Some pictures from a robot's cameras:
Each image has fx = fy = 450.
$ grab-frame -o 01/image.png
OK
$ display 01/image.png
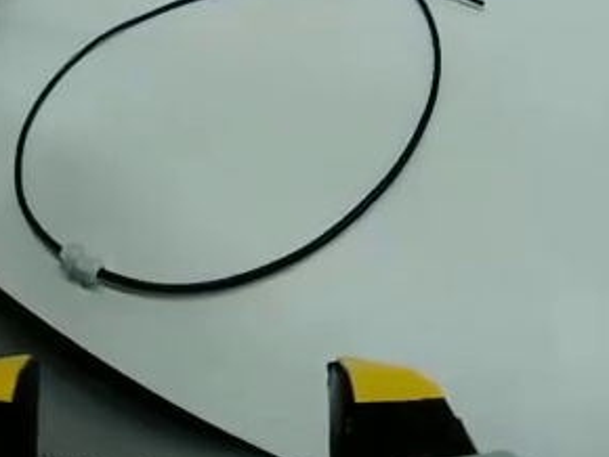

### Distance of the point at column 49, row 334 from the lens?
Depth: 274 mm.

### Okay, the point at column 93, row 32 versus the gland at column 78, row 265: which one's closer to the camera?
The gland at column 78, row 265 is nearer.

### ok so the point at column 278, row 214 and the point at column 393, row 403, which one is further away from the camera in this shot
My answer is the point at column 278, row 214.

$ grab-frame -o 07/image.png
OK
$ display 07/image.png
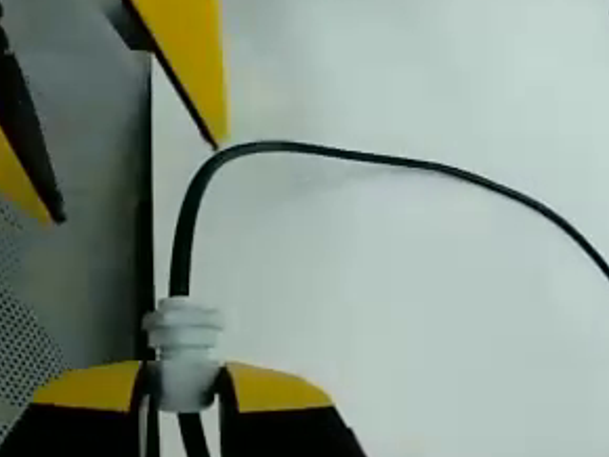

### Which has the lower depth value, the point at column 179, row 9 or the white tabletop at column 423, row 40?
the point at column 179, row 9

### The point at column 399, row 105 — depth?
About 364 mm from the camera.

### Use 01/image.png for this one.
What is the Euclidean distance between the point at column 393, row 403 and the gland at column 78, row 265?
It's about 253 mm.

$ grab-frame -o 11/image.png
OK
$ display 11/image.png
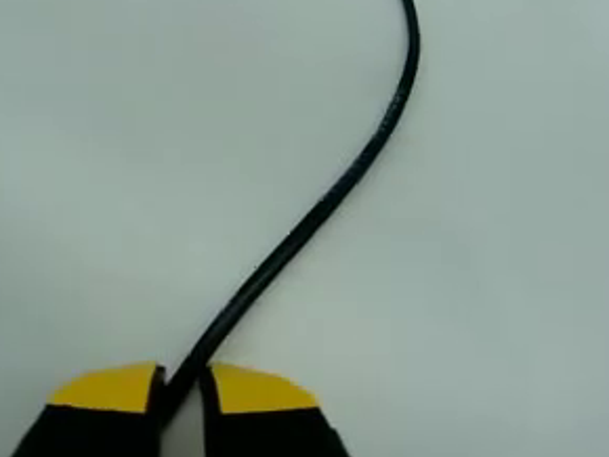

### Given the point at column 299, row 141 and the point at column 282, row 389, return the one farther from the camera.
The point at column 299, row 141 is further.

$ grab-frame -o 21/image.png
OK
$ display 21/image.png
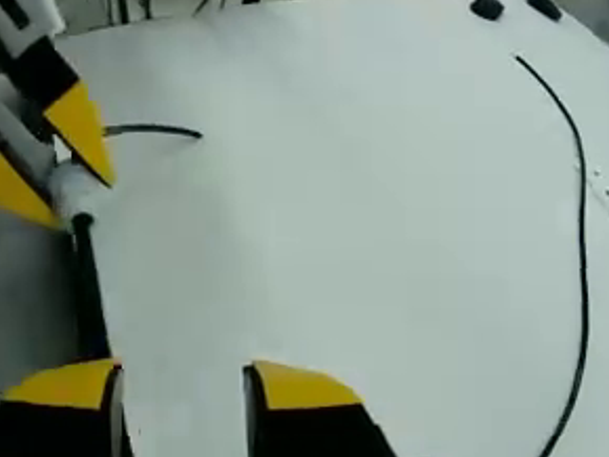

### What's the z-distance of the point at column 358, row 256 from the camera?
363 mm, roughly.

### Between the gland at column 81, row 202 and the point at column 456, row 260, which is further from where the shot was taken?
Farther: the point at column 456, row 260

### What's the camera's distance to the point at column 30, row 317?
Approximately 269 mm.

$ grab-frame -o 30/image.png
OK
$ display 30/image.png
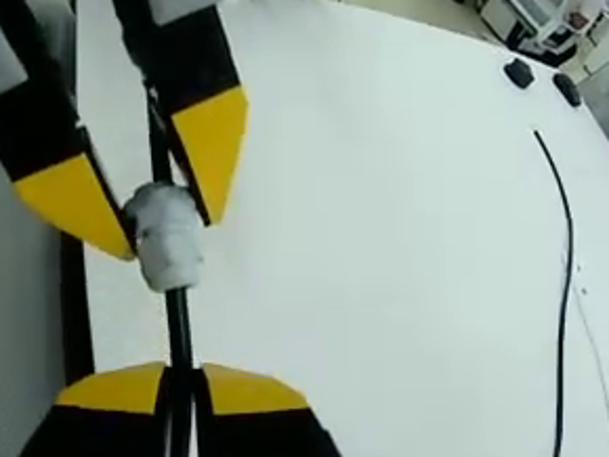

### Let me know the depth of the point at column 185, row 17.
I'd say 87 mm.

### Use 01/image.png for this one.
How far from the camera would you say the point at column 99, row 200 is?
Estimated at 309 mm.

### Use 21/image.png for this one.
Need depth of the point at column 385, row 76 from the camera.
The depth is 532 mm.

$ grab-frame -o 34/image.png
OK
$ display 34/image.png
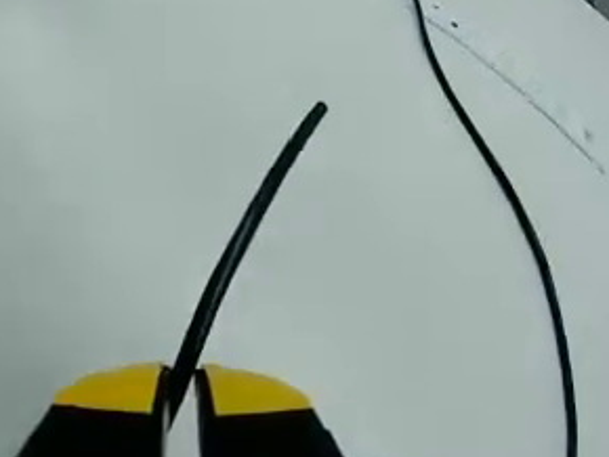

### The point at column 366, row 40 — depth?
I'd estimate 366 mm.

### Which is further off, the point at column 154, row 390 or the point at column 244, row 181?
It's the point at column 244, row 181.

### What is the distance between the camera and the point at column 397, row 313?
Looks like 237 mm.

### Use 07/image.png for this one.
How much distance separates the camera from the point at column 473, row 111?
Roughly 378 mm.

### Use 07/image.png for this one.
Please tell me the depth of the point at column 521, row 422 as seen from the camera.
The point at column 521, row 422 sits about 260 mm away.

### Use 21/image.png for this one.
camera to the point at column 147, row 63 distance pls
473 mm or so.

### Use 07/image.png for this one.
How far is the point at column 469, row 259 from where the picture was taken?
The point at column 469, row 259 sits about 308 mm away.

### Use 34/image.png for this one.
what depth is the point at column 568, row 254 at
Somewhere near 297 mm.

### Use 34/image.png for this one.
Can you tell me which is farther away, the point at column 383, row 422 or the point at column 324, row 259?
Looks like the point at column 324, row 259.

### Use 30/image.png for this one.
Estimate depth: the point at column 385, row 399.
Somewhere near 315 mm.

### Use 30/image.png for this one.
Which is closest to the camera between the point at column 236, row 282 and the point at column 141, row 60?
the point at column 141, row 60

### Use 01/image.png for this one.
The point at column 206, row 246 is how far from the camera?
Its depth is about 290 mm.

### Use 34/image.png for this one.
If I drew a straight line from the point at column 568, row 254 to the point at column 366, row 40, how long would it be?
It comes to 246 mm.

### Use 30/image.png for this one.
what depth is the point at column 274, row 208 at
The point at column 274, row 208 sits about 353 mm away.

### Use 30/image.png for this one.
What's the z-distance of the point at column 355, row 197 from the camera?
I'd estimate 400 mm.

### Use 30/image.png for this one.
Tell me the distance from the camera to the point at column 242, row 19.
The camera is 471 mm from the point at column 242, row 19.

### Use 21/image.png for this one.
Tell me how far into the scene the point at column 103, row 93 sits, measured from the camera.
Maybe 430 mm.

